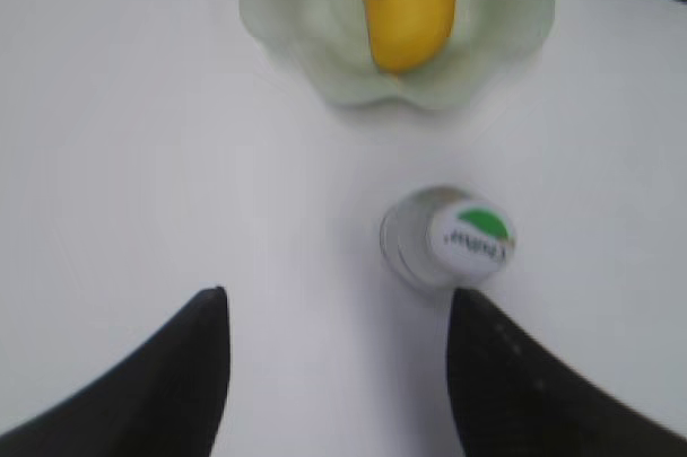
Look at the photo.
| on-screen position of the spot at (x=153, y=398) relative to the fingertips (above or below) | below |
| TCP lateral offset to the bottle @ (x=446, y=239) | right: 4 centimetres |
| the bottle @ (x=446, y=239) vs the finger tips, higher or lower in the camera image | higher |
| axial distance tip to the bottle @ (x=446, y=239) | 10 centimetres |
